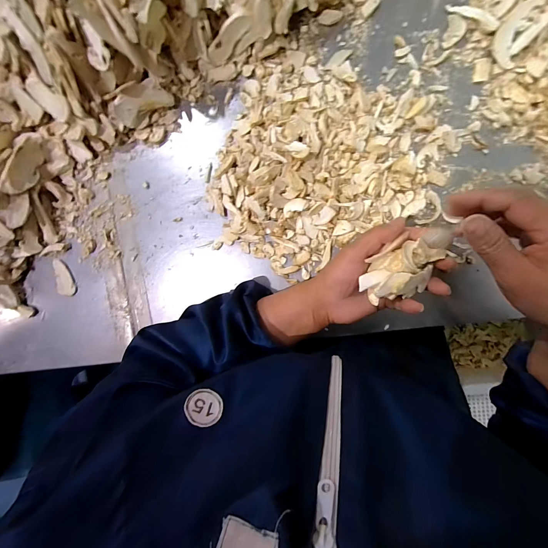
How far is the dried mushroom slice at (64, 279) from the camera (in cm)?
40.3
